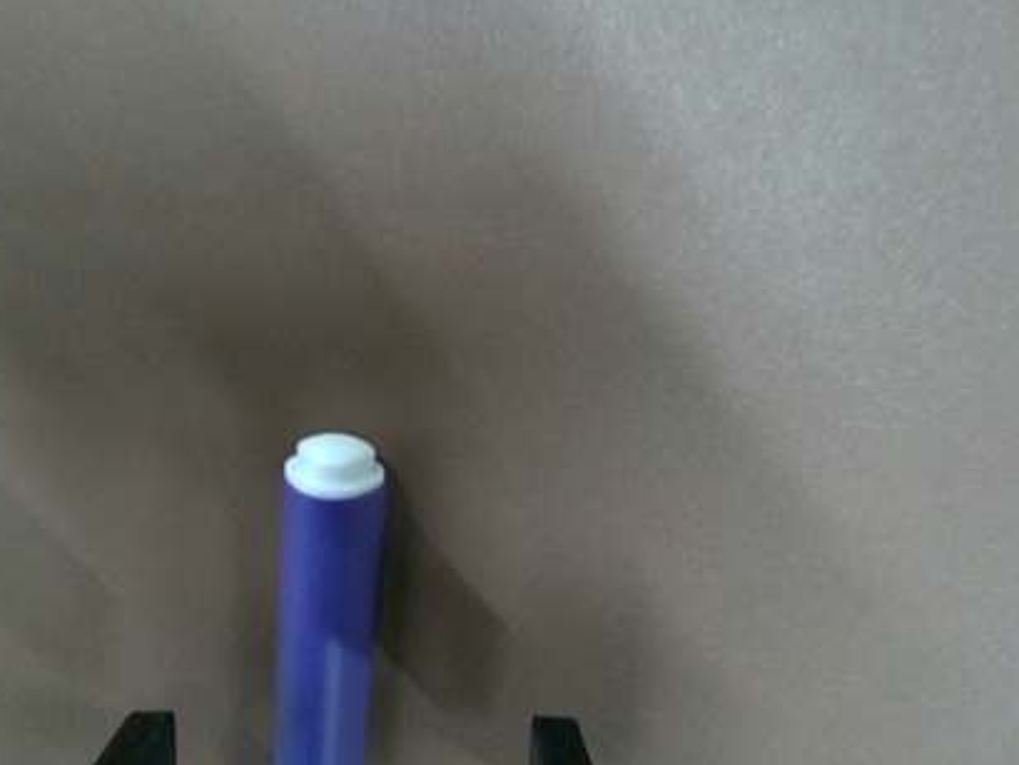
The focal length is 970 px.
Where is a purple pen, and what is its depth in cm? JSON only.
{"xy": [335, 482], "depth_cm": 13.5}
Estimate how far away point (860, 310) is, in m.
0.13
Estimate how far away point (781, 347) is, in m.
0.13
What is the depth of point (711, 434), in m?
0.14
